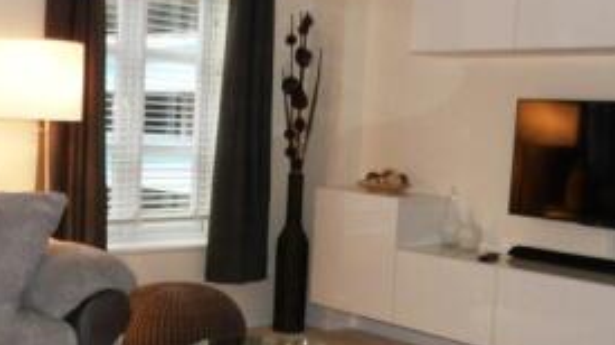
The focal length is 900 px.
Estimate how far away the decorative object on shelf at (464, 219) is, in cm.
456.9
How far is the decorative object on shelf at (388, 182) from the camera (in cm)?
485.6
